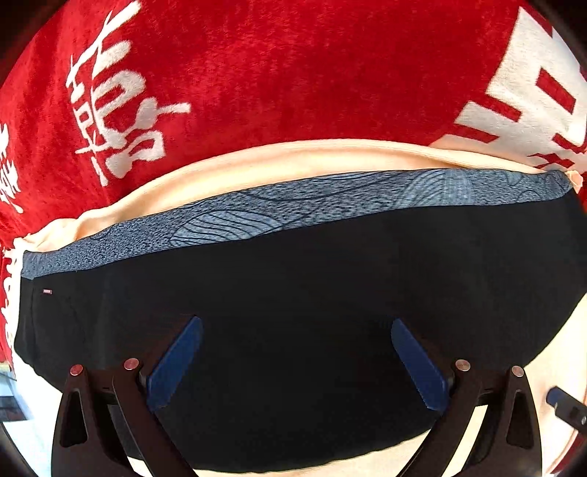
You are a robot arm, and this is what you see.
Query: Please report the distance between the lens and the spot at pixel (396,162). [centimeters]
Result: 17.7
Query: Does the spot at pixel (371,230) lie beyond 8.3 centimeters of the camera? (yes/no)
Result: Yes
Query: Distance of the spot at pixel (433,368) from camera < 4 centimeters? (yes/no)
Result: No
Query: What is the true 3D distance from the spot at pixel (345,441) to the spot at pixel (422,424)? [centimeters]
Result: 5.0
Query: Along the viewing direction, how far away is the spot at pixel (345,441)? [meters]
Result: 0.101
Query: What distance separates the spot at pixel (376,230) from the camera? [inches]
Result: 6.2
